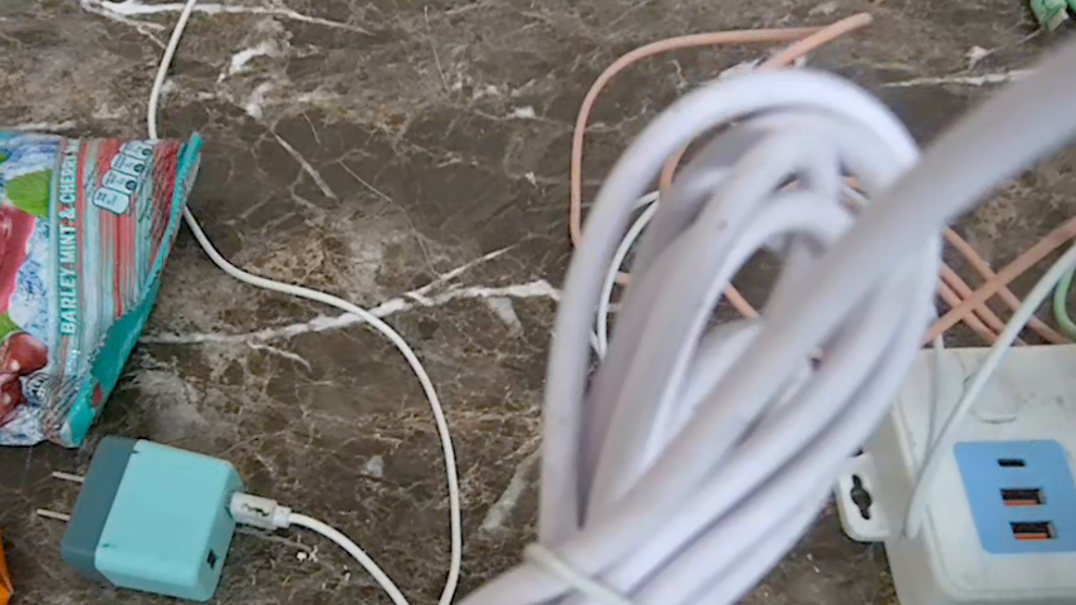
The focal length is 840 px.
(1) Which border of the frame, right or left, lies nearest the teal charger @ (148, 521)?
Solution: left
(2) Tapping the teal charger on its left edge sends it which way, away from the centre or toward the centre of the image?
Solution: toward the centre
